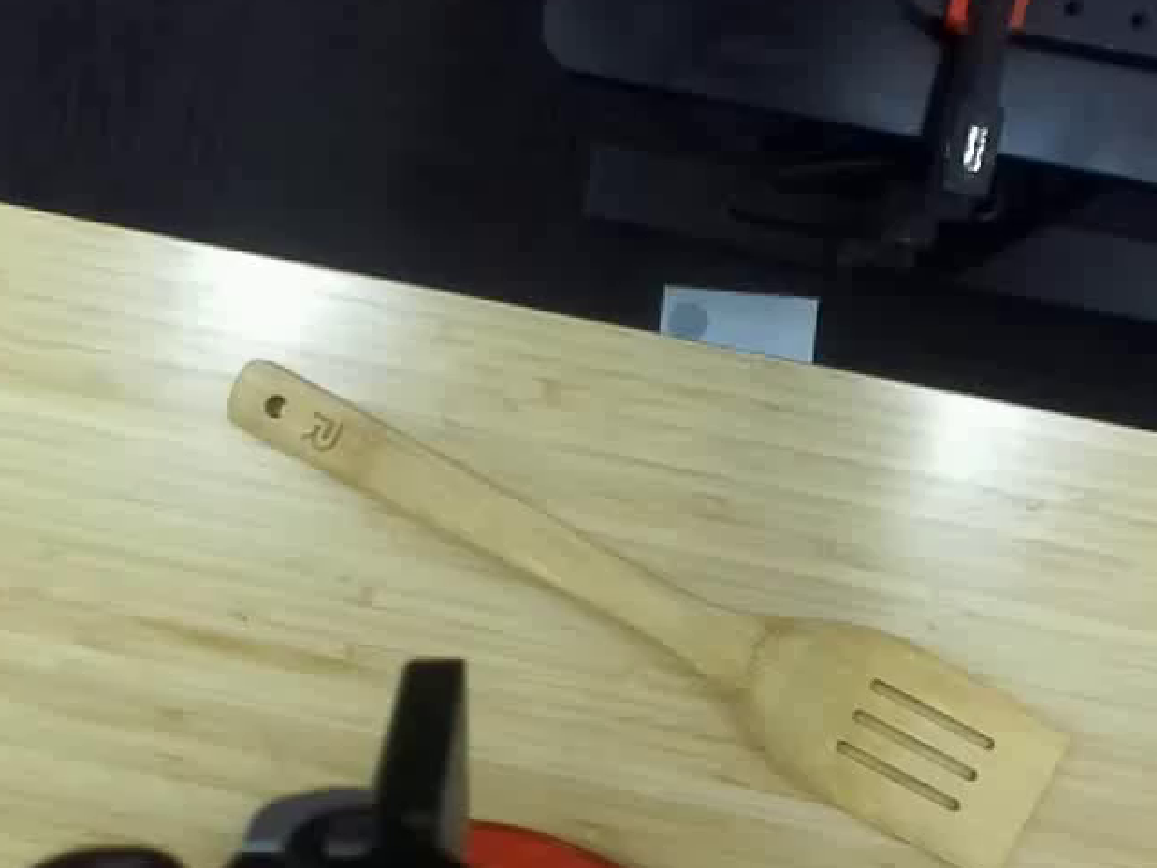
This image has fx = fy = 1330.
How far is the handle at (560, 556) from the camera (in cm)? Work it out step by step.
Real size ≈ 19.7 cm
Edges: (235, 384), (750, 657)
Apparent size = sqrt((750 - 235)^2 + (657 - 384)^2) = 583 px
Depth = focal length * real size / apparent size = 1330 * 19.7 / 583 = 44.9 cm
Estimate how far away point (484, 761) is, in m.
0.46
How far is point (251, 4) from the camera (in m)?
1.30
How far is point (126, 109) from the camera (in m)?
1.31
